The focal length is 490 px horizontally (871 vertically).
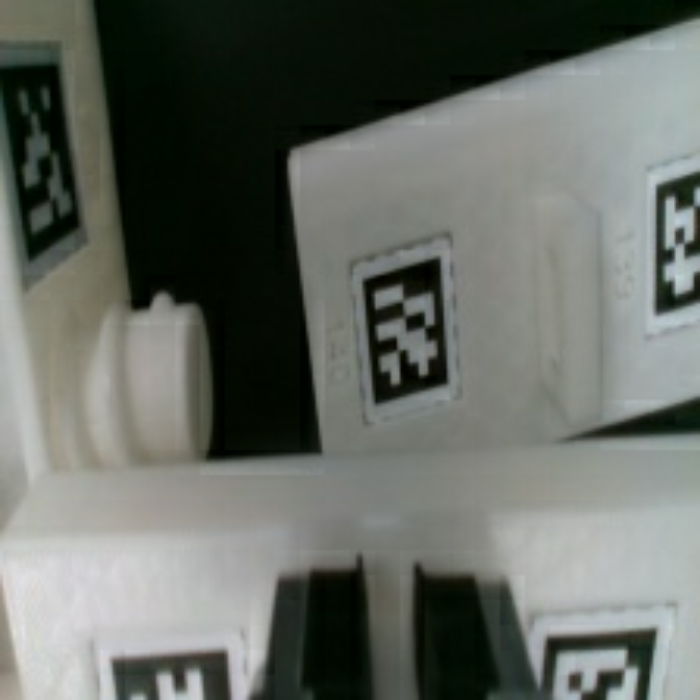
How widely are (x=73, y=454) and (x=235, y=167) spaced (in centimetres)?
5.5

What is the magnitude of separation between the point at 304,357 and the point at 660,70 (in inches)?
3.86

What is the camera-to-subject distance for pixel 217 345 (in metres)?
0.137

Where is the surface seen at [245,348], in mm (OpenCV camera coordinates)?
(-31, 1, 138)

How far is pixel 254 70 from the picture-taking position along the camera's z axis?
0.125 metres

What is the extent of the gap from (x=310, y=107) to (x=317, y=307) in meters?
0.029

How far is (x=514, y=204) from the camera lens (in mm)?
122

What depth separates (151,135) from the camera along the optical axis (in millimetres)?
126

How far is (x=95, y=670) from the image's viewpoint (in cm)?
7.6

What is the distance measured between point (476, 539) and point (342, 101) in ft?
0.254

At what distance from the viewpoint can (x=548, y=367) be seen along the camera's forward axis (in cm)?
12.3

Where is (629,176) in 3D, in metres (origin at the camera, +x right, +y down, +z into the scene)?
(0.068, -0.023, 0.122)

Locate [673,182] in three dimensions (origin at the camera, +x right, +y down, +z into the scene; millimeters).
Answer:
(79, -23, 123)

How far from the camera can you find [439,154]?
0.120 m

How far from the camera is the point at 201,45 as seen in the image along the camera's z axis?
0.404 feet

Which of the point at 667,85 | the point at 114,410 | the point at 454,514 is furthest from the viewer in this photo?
the point at 667,85

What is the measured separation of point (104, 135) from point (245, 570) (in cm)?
8.1

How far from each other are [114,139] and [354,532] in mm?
93

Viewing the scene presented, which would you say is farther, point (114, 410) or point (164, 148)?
point (164, 148)

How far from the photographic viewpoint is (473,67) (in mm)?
127

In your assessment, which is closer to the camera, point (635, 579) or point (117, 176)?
point (635, 579)

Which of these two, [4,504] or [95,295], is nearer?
[4,504]

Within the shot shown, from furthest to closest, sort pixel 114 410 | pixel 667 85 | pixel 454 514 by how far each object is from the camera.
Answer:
pixel 667 85, pixel 114 410, pixel 454 514
